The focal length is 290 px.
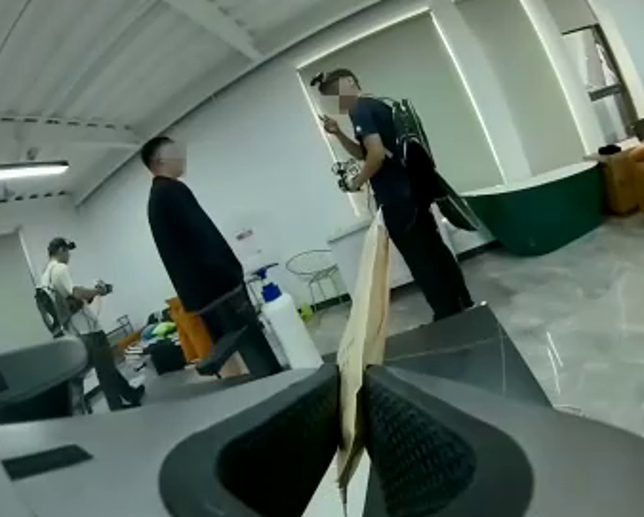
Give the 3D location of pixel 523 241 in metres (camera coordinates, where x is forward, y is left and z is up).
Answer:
(2.108, -1.702, 0.112)

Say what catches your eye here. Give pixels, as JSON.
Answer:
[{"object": "slim upright blade", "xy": [364, 279]}]

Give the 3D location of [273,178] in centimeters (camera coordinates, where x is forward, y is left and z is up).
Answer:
(306.8, 54.3, 86.9)

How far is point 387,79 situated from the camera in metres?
2.59

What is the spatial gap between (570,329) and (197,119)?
3.91 metres

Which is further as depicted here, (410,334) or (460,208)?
(460,208)

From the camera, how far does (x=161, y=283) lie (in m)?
3.78

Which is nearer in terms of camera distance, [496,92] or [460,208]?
[460,208]

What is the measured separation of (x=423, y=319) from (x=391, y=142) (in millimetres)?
1395

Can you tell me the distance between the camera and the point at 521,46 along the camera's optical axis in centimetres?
210.8

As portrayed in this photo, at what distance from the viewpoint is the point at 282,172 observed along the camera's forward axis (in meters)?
3.03

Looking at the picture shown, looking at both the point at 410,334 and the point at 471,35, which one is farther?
the point at 471,35

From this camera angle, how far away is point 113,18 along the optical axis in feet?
4.73

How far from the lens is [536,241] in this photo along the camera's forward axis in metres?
2.02

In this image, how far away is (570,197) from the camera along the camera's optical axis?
1790 mm

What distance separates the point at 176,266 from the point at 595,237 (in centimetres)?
296.8

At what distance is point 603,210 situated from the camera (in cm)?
187.2

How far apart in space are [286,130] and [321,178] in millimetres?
649
